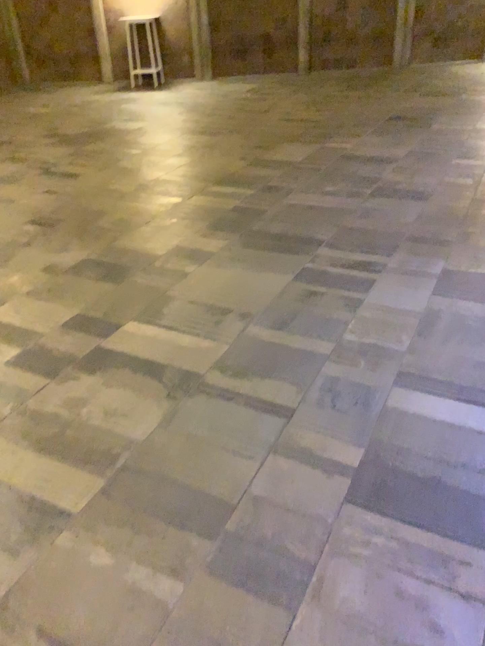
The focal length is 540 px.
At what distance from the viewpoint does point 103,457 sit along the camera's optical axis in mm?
1950

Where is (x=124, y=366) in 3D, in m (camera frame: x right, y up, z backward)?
(-0.54, -0.23, -2.45)

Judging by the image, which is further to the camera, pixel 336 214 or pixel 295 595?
pixel 336 214

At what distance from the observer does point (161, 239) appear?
3.78 metres

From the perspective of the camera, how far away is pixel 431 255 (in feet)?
11.1

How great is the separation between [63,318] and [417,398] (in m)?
1.82

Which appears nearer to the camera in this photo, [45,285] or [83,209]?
[45,285]

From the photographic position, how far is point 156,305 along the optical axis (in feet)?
9.64

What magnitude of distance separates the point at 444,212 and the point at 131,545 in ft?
11.1

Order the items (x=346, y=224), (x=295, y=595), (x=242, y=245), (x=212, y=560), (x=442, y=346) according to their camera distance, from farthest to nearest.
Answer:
(x=346, y=224) → (x=242, y=245) → (x=442, y=346) → (x=212, y=560) → (x=295, y=595)

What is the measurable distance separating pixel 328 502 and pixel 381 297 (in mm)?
1446

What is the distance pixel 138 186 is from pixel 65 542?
3.81 m

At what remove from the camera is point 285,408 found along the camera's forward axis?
2.15 m

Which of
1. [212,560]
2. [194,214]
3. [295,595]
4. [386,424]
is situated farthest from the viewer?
[194,214]

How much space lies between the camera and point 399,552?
5.13 feet

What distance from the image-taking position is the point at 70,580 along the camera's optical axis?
153 centimetres

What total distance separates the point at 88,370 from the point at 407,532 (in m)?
1.49

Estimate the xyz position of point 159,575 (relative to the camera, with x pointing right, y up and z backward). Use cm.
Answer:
(-24, -74, -153)

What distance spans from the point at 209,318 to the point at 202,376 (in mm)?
498

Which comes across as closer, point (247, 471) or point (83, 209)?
point (247, 471)

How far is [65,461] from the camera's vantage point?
1.94m

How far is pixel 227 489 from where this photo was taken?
5.92ft

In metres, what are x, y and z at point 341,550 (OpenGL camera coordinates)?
(0.29, -0.69, -1.58)
